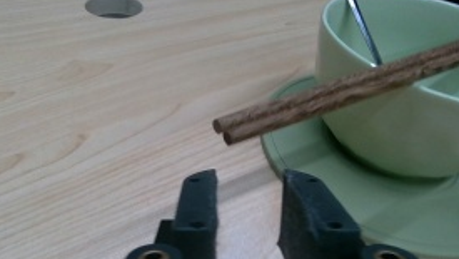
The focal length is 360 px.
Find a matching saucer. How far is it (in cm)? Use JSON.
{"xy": [453, 218], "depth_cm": 18.8}
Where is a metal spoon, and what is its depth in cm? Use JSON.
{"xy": [349, 0], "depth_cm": 20.5}
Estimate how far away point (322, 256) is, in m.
0.075
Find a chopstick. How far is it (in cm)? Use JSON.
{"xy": [261, 119], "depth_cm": 10.7}
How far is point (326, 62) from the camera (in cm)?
18.0
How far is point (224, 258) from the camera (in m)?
0.162
